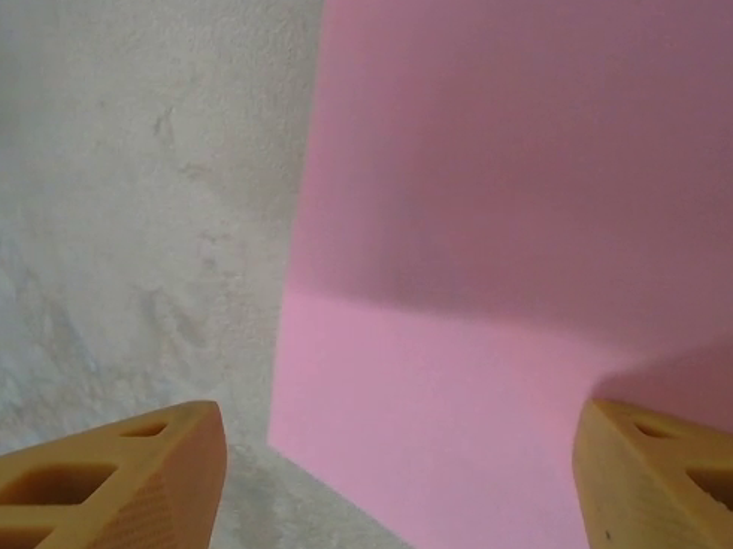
three-part TCP move to the paper @ (581,130): 2.4 centimeters to the right, 4.7 centimeters up, 0.9 centimeters forward
